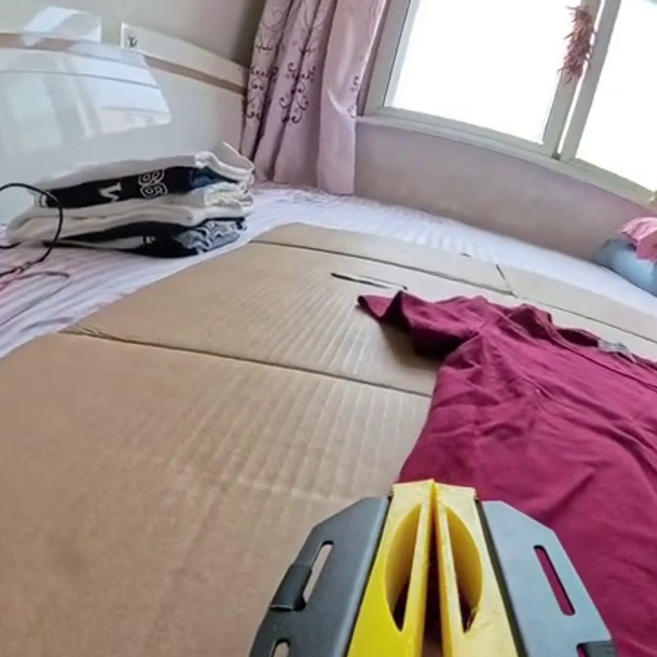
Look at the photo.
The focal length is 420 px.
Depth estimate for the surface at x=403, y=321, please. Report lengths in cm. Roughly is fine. Roughly 55 centimeters.
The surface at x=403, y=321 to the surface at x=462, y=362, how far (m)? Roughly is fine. Roughly 0.13 meters in a straight line.
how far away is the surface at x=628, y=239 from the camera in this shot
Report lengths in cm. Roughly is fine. The surface at x=628, y=239 sits about 212 centimeters away.
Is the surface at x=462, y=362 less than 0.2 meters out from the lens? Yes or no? No.
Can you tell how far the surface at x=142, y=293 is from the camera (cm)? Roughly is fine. I'd estimate 59 centimeters.
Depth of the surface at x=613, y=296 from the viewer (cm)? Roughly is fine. About 138 centimeters.
